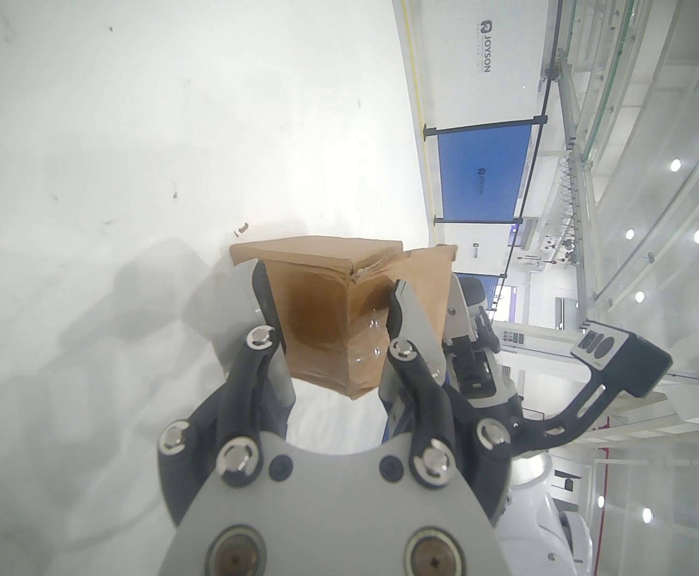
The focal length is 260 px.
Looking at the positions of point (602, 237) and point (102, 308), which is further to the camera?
point (602, 237)

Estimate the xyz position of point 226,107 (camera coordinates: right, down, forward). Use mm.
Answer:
(-59, -96, 134)

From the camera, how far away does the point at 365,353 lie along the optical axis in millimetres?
130

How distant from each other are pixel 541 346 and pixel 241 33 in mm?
7467

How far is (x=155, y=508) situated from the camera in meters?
0.126

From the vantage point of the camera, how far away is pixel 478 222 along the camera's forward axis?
396.2 cm

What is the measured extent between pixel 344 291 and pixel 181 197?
89 millimetres

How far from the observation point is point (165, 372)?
0.125 meters

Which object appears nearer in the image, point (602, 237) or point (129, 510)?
point (129, 510)

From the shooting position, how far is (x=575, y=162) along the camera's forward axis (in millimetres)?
4555

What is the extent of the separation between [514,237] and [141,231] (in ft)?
15.792

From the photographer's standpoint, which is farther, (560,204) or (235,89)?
(560,204)

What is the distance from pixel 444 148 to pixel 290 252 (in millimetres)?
3686

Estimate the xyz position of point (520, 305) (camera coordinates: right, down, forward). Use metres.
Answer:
(4.228, 0.406, 5.991)

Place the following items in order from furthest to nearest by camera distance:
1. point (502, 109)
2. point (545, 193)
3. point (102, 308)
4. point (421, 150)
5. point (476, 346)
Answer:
point (545, 193), point (421, 150), point (502, 109), point (476, 346), point (102, 308)

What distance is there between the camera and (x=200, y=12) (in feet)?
0.368

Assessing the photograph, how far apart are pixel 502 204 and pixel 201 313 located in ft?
14.024

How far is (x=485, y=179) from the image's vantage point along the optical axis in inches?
128.83

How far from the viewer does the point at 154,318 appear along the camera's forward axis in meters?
0.117

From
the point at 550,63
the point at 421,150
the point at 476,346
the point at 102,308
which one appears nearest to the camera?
the point at 102,308

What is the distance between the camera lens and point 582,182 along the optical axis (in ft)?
14.859

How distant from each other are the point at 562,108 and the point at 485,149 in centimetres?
284.6

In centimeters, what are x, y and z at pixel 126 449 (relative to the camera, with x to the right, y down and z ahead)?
(-9.7, 7.3, 11.2)
